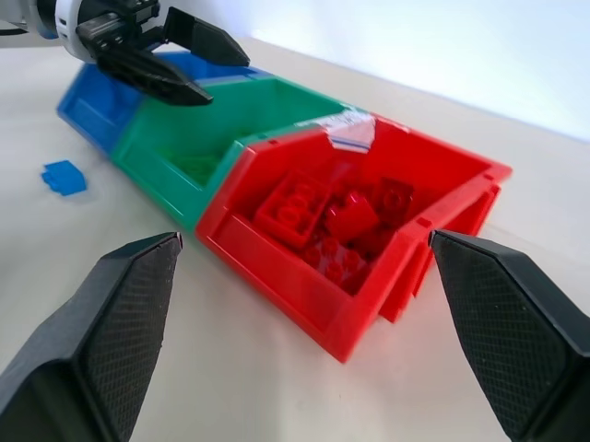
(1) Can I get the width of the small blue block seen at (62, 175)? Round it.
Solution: Roughly 3cm
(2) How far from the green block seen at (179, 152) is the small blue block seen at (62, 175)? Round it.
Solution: Roughly 9cm
